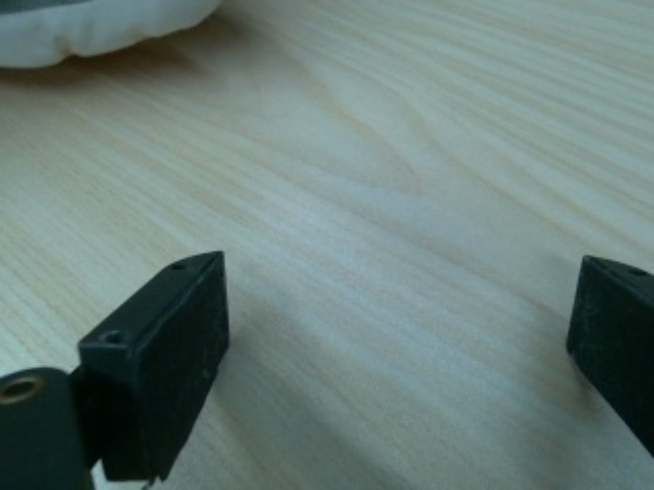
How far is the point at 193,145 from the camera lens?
5.32 inches

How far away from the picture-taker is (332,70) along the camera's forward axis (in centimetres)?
14.8

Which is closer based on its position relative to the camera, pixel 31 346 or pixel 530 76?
pixel 31 346

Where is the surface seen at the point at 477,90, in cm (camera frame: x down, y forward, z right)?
(-5.0, 14.1, 4.9)

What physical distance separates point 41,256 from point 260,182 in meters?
0.06

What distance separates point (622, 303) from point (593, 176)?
0.06 m

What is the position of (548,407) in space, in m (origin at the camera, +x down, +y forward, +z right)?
(0.035, 0.093, 0.048)

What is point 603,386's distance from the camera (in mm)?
76

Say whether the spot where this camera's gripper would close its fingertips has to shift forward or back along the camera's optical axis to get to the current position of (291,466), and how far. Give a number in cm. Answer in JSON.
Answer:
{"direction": "back", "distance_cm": 2.0}

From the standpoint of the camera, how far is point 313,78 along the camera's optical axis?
147 millimetres

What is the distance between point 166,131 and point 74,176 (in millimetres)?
29

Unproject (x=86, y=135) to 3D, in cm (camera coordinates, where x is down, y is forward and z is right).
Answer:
(-3.3, 13.9, -7.3)

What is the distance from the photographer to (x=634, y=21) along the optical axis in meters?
0.15

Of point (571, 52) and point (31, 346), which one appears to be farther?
point (571, 52)

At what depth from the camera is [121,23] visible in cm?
12.6

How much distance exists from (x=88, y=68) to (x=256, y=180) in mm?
78

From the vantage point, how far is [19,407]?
0.164ft

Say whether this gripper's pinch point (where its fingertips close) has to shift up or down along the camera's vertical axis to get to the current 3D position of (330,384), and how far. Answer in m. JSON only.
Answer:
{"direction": "down", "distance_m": 0.025}

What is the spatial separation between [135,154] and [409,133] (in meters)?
0.08

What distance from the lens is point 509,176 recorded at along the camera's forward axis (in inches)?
4.85

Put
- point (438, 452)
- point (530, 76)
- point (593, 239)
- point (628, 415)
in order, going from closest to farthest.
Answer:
point (628, 415) → point (438, 452) → point (593, 239) → point (530, 76)

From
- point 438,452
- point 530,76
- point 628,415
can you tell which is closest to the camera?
point 628,415

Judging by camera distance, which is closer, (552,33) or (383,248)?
(383,248)

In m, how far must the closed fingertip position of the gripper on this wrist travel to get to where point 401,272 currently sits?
0.003

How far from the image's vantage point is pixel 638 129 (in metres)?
0.13

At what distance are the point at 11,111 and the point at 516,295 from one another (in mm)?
161

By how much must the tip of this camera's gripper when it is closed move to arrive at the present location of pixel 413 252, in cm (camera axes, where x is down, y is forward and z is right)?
(-0.5, 0.2, 0.7)
